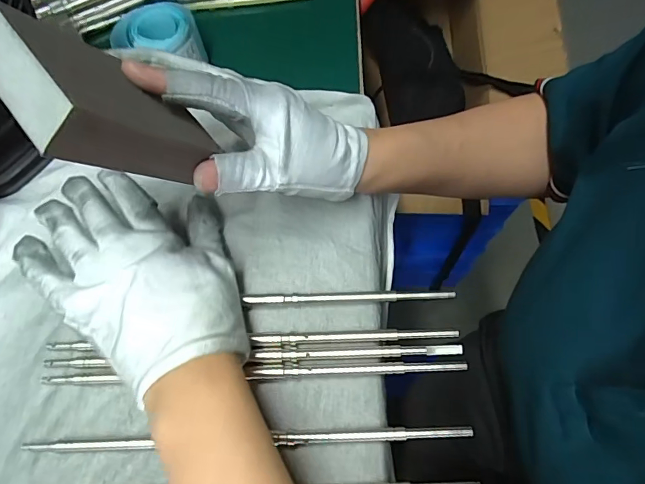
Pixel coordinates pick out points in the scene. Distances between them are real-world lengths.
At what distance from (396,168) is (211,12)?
25.8 centimetres

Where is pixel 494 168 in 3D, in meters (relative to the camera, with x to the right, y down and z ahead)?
(0.126, -0.054, 0.323)

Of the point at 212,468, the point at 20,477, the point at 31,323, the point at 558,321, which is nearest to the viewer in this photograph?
the point at 212,468

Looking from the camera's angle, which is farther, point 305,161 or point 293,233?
point 293,233

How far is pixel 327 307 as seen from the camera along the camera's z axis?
11.62 inches

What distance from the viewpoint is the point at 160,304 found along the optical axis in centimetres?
24.5

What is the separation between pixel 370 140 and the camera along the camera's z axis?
29.7 centimetres

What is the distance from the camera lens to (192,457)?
19.1 centimetres

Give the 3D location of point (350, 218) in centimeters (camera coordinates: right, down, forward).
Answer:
(2.1, -1.7, 32.0)

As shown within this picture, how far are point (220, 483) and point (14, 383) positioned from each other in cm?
18.7

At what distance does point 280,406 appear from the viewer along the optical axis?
0.271 metres

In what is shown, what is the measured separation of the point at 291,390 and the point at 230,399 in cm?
6.7

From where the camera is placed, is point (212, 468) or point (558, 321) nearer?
point (212, 468)

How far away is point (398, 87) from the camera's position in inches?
24.81

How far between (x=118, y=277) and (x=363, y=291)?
150 millimetres

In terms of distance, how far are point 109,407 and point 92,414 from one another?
0.011m

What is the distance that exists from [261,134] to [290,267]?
98 millimetres

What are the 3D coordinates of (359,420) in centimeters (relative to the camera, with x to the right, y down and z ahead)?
(2.2, 10.7, 26.6)

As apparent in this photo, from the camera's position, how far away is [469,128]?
32.6cm

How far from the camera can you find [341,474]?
0.253 metres

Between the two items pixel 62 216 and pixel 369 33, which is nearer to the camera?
pixel 62 216

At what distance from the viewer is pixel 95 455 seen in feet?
0.867

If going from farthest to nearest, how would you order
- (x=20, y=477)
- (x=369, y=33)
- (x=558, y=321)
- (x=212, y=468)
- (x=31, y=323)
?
(x=369, y=33), (x=31, y=323), (x=20, y=477), (x=558, y=321), (x=212, y=468)
